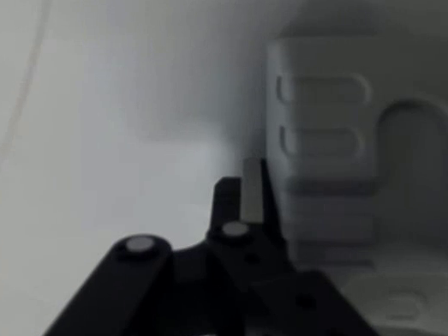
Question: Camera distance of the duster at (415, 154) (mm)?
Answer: 136 mm

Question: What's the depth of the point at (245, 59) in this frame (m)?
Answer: 0.170 m

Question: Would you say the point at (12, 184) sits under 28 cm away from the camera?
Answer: yes

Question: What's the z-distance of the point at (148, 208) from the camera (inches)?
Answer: 7.4 in

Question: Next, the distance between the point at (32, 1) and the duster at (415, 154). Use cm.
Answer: 9.8 cm

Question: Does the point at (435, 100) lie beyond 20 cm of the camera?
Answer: no

